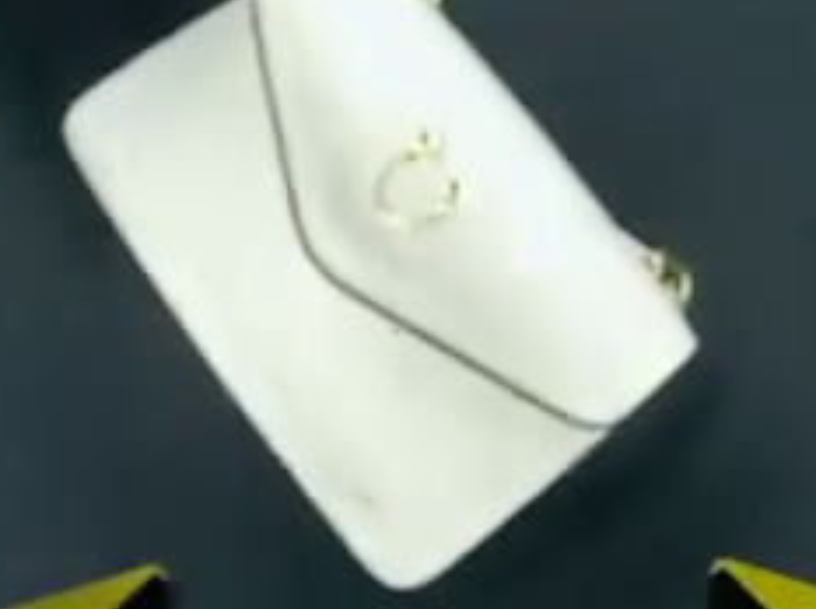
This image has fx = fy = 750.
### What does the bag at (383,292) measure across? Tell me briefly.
13.0 cm or so.

